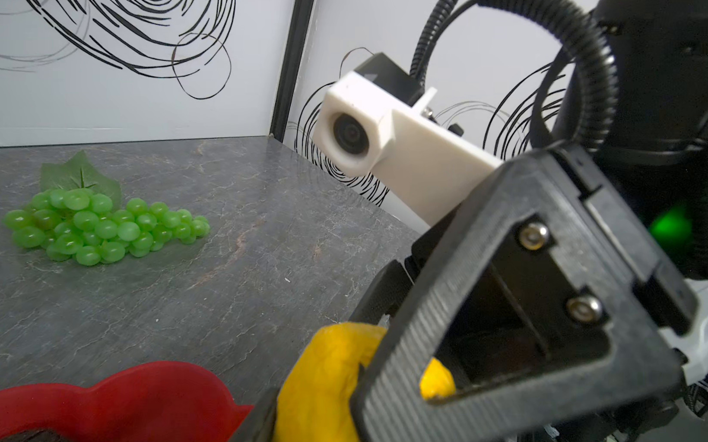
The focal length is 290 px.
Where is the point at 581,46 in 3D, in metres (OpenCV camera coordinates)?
(0.065, -0.046, 0.082)

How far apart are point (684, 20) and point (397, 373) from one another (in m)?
0.15

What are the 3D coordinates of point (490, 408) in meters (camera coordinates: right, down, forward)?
(0.031, 0.039, 0.061)

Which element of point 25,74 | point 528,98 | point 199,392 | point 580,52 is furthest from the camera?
point 528,98

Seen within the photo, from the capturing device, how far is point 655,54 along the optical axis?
108 millimetres

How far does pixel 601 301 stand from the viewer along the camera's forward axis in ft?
0.23

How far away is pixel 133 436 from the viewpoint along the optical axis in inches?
7.47

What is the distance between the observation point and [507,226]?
75mm

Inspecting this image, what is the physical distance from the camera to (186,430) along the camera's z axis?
19.7 cm

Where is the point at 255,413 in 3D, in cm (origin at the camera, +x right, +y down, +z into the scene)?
(-2.6, 4.9, 7.7)

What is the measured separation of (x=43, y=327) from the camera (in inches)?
9.73

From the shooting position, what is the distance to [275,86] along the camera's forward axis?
0.78m

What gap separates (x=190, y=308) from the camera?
0.30 metres

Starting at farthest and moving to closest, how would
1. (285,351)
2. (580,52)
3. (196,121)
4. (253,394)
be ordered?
(196,121)
(285,351)
(253,394)
(580,52)

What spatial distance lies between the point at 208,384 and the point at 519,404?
0.21 meters

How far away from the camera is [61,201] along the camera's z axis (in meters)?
0.30

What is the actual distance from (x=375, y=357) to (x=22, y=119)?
630 mm

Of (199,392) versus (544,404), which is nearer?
(544,404)

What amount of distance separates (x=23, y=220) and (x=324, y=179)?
47.4 centimetres

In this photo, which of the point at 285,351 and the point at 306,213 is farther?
the point at 306,213

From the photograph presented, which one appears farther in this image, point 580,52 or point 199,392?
point 199,392

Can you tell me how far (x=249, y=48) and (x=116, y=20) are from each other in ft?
0.80

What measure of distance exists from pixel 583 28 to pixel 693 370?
33.9cm
